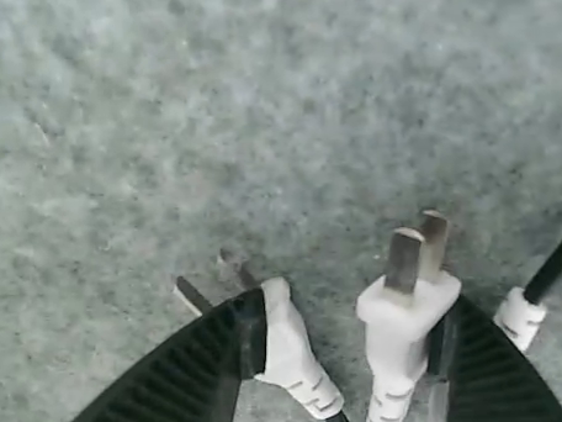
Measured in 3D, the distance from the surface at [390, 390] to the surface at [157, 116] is 0.08 m.
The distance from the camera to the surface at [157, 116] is 0.12 m.
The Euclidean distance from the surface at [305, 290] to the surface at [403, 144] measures 0.05 m.
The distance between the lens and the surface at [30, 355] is 0.17 m.
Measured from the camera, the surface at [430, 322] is 0.11 m away.
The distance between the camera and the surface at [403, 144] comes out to 0.11 m.
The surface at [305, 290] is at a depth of 0.14 m.
